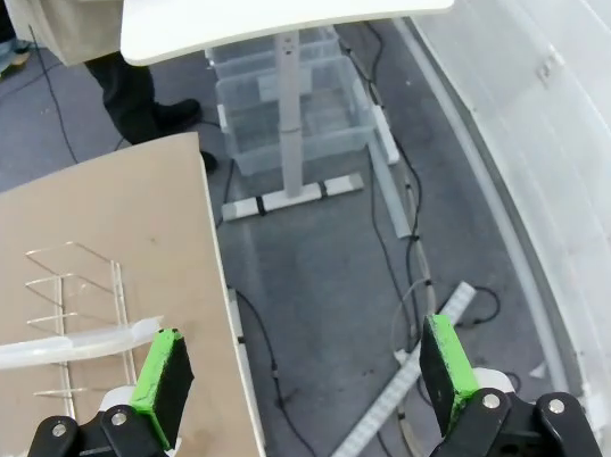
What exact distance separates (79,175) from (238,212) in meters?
0.971

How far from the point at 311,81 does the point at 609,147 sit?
1.151 metres

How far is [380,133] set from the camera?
5.039 feet

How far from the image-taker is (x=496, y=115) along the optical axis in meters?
1.419

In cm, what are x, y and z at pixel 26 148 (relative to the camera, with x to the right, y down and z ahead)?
(-125.8, -37.0, 154.9)

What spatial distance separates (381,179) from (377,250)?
0.929 feet

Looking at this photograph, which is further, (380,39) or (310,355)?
(380,39)

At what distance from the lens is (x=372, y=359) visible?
1.283 metres

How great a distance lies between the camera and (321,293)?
4.490 feet

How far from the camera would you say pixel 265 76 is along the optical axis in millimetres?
1541

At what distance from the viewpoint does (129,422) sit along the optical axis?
8.6 cm

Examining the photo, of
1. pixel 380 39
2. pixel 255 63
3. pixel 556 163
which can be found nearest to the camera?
pixel 556 163

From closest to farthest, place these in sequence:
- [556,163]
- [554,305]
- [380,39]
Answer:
[556,163] → [554,305] → [380,39]

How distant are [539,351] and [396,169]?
34.55 inches

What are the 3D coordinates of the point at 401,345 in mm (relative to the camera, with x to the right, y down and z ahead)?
(314, 383, 1300)

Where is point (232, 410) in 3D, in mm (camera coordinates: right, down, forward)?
(-78, 192, 403)

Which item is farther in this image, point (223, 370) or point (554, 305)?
point (554, 305)

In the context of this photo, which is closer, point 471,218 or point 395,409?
point 395,409

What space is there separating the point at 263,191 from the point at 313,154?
0.234 metres

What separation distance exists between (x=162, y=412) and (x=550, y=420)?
99 mm

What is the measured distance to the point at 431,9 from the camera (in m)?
0.657

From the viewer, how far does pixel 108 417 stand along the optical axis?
8.7cm

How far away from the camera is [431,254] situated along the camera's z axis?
141.9cm
